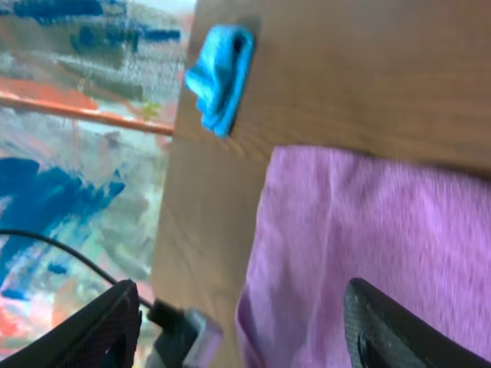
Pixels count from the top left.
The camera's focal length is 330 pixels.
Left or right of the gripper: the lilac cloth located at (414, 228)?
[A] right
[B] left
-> A
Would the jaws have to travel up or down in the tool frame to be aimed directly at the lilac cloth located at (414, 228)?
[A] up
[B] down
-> B
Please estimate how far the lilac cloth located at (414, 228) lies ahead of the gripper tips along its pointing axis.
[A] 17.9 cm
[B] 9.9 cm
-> B
